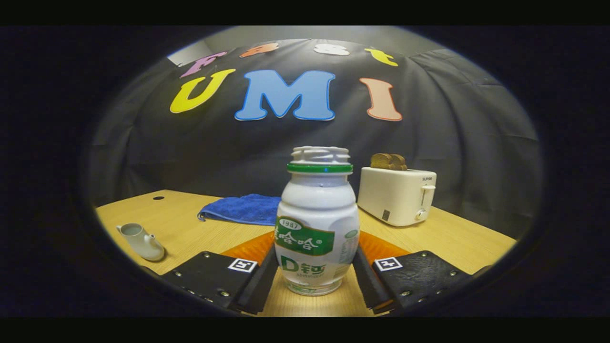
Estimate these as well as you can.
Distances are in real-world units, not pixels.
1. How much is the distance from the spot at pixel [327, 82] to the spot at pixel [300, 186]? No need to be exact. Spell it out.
five hundred thirty-two millimetres
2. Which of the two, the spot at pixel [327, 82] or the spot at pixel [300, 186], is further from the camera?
the spot at pixel [327, 82]
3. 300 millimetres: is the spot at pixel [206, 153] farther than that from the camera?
yes
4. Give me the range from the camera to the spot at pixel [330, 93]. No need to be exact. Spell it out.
four hundred nine millimetres
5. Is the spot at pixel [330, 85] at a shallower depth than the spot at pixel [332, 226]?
no
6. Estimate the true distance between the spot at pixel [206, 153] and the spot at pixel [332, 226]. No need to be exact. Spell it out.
five hundred sixty-nine millimetres
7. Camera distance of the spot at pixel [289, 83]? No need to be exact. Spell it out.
three hundred ninety millimetres
